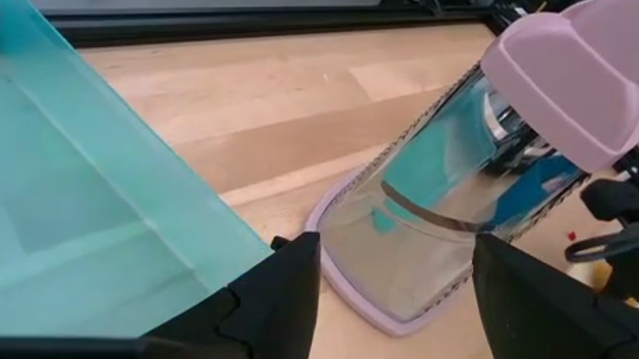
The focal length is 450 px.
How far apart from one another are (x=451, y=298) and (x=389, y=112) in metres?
0.195

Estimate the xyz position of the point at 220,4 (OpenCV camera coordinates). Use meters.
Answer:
(-0.407, -0.725, 1.890)

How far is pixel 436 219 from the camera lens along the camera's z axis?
250 millimetres

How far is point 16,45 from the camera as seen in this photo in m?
0.291

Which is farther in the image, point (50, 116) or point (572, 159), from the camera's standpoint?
point (50, 116)

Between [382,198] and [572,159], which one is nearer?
[572,159]

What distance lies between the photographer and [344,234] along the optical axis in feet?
1.002

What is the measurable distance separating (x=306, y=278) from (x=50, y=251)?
0.223 meters

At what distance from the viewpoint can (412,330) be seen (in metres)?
0.313

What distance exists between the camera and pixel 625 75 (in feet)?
0.552

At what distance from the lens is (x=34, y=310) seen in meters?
0.238

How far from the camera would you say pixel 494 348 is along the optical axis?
91 millimetres

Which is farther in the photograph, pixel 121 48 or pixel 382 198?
pixel 121 48

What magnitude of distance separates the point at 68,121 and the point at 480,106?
9.91 inches

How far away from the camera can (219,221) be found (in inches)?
9.79

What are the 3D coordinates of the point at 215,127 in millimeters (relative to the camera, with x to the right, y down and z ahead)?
(-79, -40, 351)

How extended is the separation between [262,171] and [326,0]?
212.8 cm
